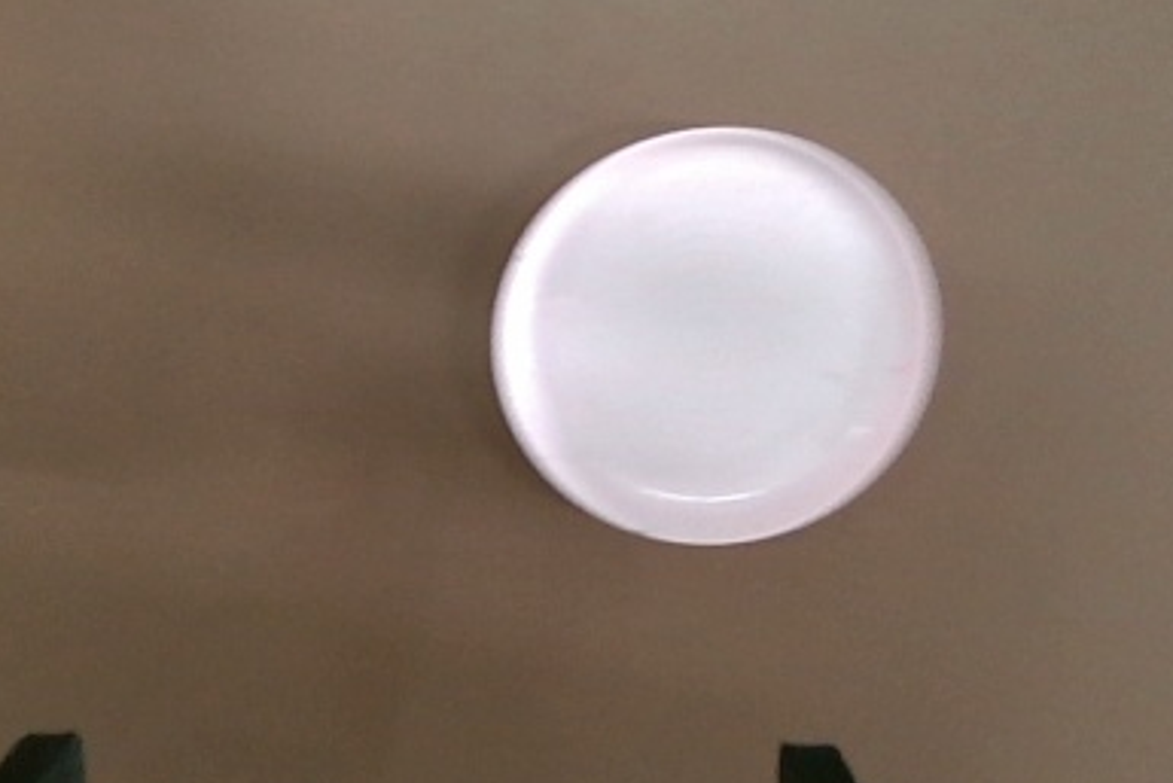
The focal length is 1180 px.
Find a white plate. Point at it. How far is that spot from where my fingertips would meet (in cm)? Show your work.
Where the fingertips would meet: at (441, 769), depth: about 16.4 cm
White plate: at (717, 306), depth: about 51.7 cm
Forward = object depth - fingertip depth = 51.7 - 16.4 = 35.3 cm
Right of the fingertips: about 9.7 cm
Down from the fingertips: about -7.5 cm
Distance = sqrt(forward^2 + right^2 + down^2) = sqrt(35.3^2 + 9.7^2 + (-7.5)^2) = 37.4 cm
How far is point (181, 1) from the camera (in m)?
0.494
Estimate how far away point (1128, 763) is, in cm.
57.0
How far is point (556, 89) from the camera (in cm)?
49.7
